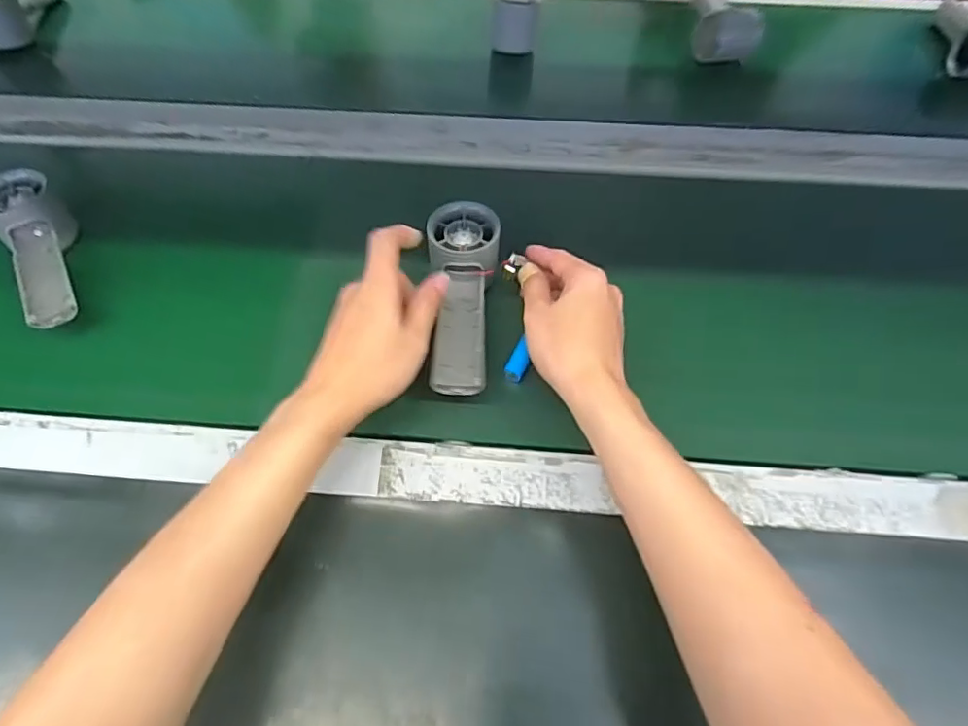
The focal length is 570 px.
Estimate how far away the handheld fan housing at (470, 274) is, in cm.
43.0
